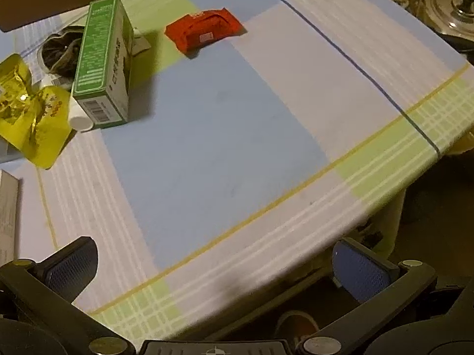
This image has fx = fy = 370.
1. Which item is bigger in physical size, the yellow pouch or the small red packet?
the yellow pouch
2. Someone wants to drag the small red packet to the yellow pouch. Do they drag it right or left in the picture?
left
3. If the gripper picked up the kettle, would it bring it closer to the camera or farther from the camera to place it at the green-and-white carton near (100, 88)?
closer
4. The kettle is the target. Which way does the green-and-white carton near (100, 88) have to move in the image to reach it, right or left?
right
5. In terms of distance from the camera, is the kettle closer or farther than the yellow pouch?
farther
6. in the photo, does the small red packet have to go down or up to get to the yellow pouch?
down
